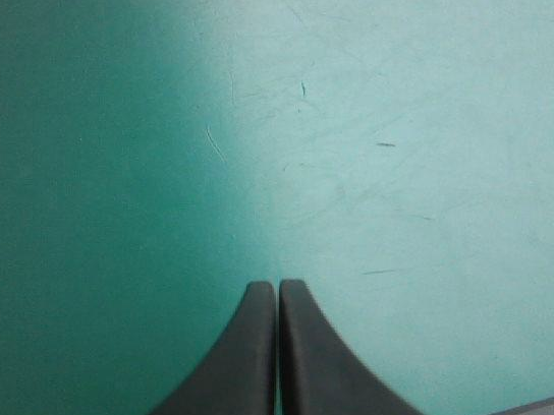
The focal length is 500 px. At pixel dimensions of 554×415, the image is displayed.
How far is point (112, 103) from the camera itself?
24.4cm

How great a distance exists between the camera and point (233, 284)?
0.733 feet

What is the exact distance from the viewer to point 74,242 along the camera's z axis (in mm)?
228

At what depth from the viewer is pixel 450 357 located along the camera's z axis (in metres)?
0.22

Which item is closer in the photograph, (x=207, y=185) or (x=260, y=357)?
(x=260, y=357)

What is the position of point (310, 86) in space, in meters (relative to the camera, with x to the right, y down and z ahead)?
(0.016, -0.060, 0.246)

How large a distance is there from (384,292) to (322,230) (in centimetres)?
3.8

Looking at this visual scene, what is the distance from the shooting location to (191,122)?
0.792 ft

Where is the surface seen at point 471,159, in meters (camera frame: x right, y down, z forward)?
(0.091, -0.023, 0.237)

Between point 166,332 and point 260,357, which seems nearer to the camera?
point 260,357

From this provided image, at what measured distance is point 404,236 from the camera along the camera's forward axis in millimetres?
228

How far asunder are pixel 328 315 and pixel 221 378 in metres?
0.15

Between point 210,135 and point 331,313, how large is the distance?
0.10 metres

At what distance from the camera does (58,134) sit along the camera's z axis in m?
0.24

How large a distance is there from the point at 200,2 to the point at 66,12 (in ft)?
0.22

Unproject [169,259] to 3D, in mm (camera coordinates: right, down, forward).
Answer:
(-48, 23, 226)

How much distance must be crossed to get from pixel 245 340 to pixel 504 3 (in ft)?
0.79

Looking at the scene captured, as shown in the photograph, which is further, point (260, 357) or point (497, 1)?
point (497, 1)

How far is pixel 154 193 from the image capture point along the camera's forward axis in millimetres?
233

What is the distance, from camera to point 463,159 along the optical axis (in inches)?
9.32

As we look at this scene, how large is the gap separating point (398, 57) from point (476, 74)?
3.8 cm
